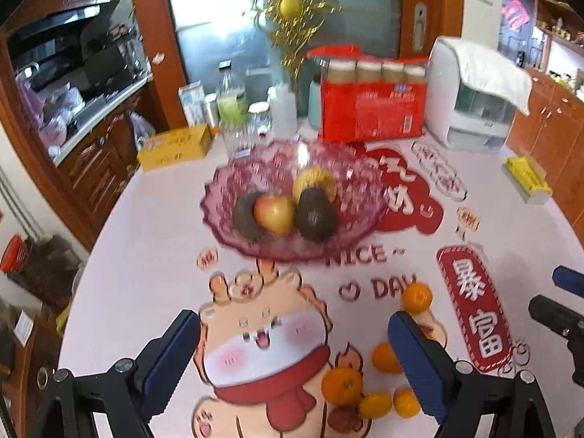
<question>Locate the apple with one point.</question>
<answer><274, 213></answer>
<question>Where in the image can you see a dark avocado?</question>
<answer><316, 217></answer>
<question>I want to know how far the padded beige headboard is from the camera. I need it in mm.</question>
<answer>padded beige headboard not visible</answer>
